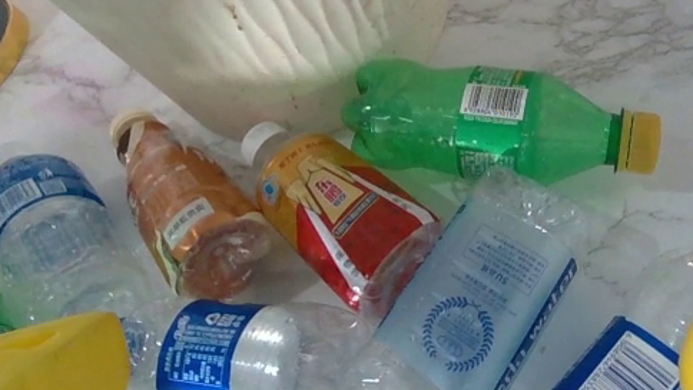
Q: Would you say the bottle seen at (463, 122) is left or right of the gripper?
A: right
Q: With 420 mm more along my pointing direction, would I still be short of the bottle seen at (463, 122)?
A: nope
Q: Would lining up on the yellow-orange cap seen at (640, 134) mean heading right?
A: yep
Q: What horizontal-and-vertical displacement aligns the gripper with the blue printed label seen at (622, 389) in millimeters? Count left and down as positive.
A: [-78, 97]
Q: How far to go forward till I'm level with the yellow-orange cap seen at (640, 134) in millimeters?
A: 170
